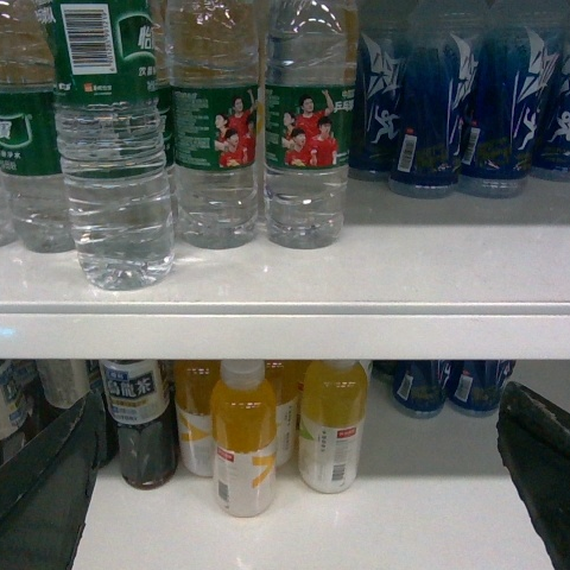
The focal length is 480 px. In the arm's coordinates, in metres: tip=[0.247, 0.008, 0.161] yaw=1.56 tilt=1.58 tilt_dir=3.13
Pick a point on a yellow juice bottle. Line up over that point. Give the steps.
Yellow juice bottle: pixel (244, 428)
Going straight down, the gripper lands: below the picture
Error right in the picture ~ -0.021 m
Error up in the picture ~ 0.241 m
Picture right, in the arm's axes = (cos(yaw), sin(yaw)) = (cos(1.56), sin(1.56)) = (0.011, 1.000)
Picture up, in the arm's axes = (-sin(yaw), cos(yaw)) = (-1.000, 0.011)
Move = error right * picture right + error up * picture up = -0.021 * (0.011, 1.000) + 0.241 * (-1.000, 0.011) = (-0.241, -0.018) m
New position = tip + move = (0.247, 0.008) + (-0.241, -0.018) = (0.006, -0.010) m
Length of the move = sqrt((-0.241)**2 + (-0.018)**2) = 0.242 m
Lined up before moving (within 0.02 m)? 0.242 >= 0.02, so no
